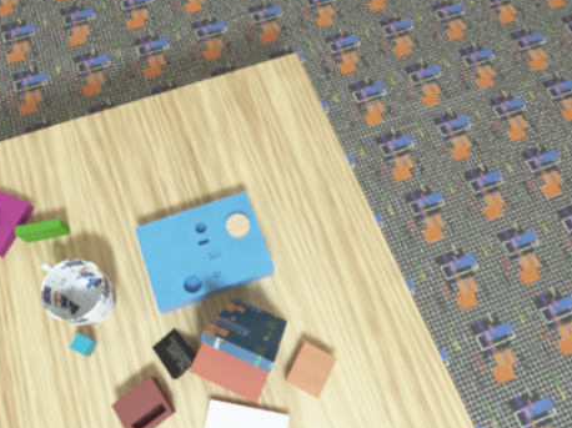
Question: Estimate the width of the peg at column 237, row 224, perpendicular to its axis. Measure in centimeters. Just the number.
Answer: 4

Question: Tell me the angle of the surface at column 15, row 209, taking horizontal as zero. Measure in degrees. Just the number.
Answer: 1

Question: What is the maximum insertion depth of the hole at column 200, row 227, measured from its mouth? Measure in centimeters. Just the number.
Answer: 2

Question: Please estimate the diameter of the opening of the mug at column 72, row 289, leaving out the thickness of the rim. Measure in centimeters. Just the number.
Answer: 9

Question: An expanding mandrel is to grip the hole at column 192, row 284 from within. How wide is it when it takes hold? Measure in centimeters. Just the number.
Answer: 3

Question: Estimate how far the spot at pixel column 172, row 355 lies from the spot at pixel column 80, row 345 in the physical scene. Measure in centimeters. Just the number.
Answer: 14

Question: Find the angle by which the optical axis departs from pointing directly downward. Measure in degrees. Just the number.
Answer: 19

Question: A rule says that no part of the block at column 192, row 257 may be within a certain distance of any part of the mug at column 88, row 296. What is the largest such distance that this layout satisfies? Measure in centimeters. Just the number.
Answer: 6

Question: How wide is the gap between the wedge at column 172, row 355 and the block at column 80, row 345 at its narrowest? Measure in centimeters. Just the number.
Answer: 9

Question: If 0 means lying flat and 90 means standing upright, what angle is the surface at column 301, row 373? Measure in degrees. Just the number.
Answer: 0

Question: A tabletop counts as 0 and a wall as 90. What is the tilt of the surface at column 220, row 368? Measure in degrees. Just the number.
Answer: 0

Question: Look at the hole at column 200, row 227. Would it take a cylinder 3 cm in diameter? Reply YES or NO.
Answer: NO.

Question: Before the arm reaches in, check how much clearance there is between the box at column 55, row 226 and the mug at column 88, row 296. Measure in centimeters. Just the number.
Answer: 6

